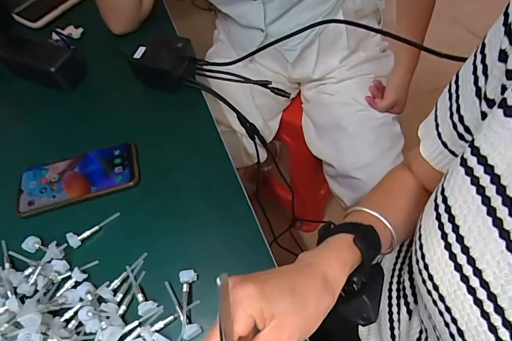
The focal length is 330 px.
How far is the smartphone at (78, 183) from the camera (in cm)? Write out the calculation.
Edges: (17, 197), (138, 163)
Real span across the view ≈ 17.2 cm
Apparent span = √((138 − 17)² + (197 − 163)²) = 126 px
Depth = focal length × real span / apparent span = 330 × 17.2 / 126 = 45.0 cm
